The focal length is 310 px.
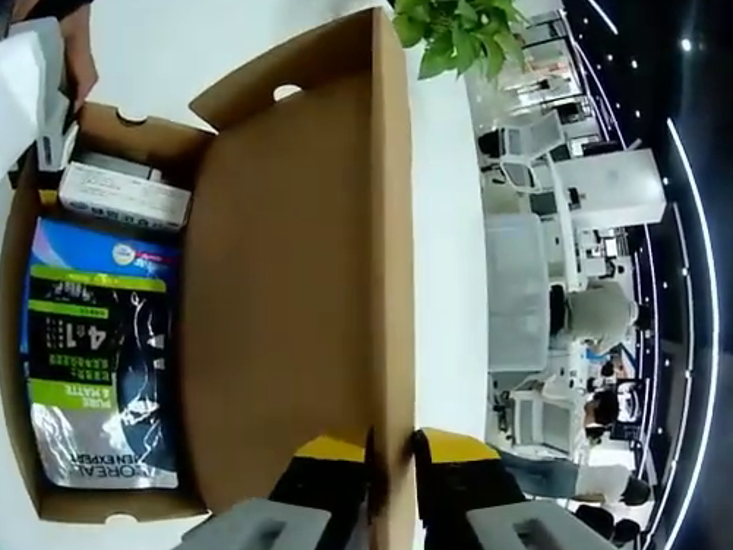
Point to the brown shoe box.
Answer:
[22,300]

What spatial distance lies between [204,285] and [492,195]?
235.9cm

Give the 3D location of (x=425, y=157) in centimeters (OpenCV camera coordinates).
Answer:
(12.3, -25.3, 61.9)

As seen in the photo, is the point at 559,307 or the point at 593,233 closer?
the point at 559,307

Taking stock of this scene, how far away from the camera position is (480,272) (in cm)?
75.0

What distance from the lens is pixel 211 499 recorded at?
0.160 m

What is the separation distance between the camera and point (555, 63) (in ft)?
12.728

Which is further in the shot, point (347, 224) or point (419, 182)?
point (419, 182)

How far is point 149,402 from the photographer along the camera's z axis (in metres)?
0.172

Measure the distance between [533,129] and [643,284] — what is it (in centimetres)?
378.4

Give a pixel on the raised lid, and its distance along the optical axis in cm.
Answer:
(288,300), 14.9 cm

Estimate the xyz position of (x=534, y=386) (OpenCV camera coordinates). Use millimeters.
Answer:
(1177, 779, 1836)

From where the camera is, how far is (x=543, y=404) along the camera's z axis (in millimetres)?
1711

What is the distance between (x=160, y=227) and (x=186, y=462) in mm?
184

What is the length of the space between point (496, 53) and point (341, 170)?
18.16 inches

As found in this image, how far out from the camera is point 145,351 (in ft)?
0.580

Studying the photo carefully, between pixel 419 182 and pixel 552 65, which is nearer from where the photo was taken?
pixel 419 182

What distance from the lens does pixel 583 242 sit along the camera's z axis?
4.001 m

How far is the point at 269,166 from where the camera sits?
6.78 inches
